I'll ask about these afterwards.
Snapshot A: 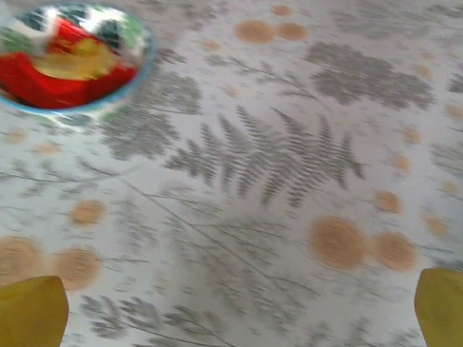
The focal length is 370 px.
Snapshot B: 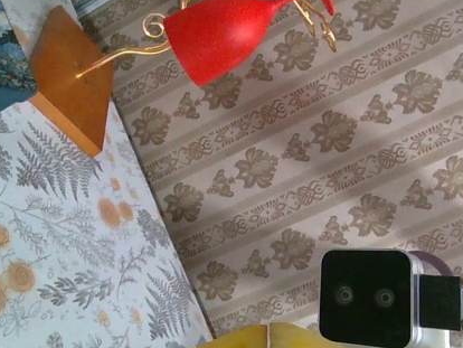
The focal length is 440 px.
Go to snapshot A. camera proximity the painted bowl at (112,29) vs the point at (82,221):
the point at (82,221)
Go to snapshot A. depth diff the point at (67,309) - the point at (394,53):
-29.0 cm
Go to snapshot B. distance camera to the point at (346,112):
66.3 cm
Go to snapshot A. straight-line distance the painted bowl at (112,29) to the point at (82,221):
16.2 cm
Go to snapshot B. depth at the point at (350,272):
19.1 cm
